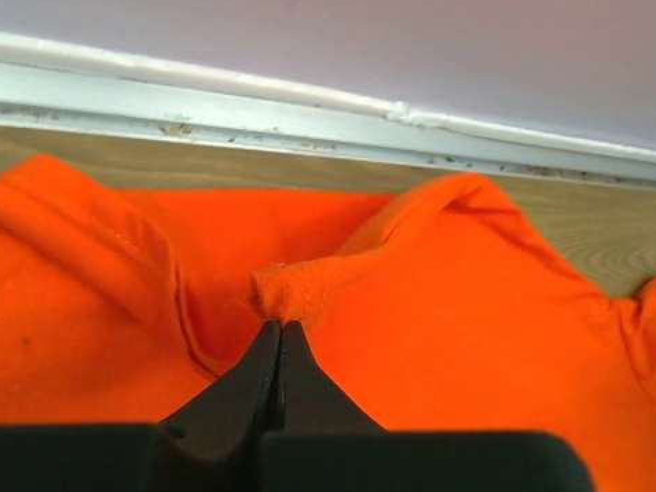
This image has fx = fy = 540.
Prompt: Pixel (593,333) is how far from the camera in centimetres?
Response: 37

Prompt: Camera distance of pixel (50,68) in centimetres?
Response: 26

Prompt: what is distance between pixel (593,333) and pixel (512,298)
I need it in centimetres.
Response: 8

Prompt: Work out how far pixel (471,388) is from the camera's viewpoint. I need it in centimetres.
Response: 31

Prompt: Give the depth of pixel (468,256) relative to the camera. I need it in centimetres.
Response: 34

Prompt: In terms of distance from the camera, does pixel (140,87) exceed pixel (512,298)? Reply YES or NO.
Response: NO.

Prompt: For this image, is pixel (531,484) less than 7 cm away from the camera? Reply YES or NO.
Response: YES.

